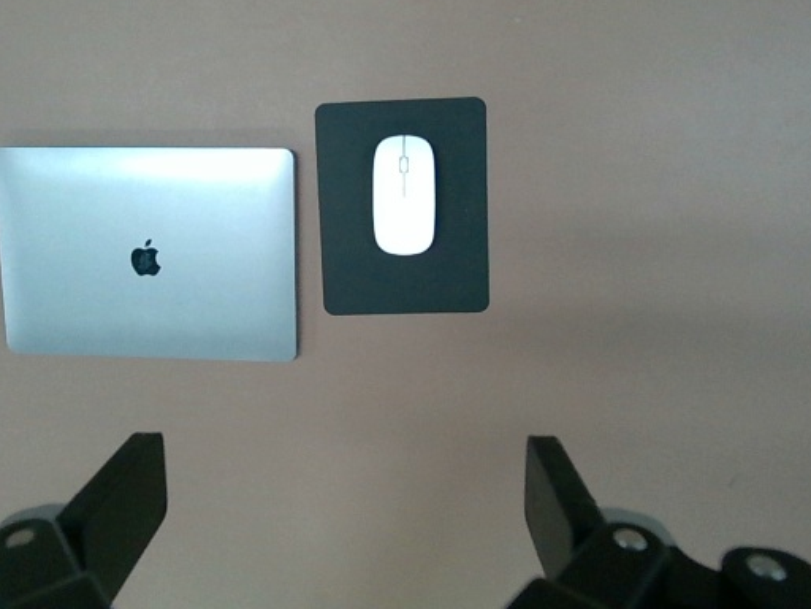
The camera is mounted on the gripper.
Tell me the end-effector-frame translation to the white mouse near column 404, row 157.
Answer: 2.9 centimetres to the right, 9.8 centimetres up and 42.4 centimetres forward
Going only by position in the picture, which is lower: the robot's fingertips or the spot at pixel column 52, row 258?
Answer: the robot's fingertips
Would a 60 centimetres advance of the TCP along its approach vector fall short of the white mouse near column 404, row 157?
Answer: no
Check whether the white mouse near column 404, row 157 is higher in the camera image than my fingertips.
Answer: yes
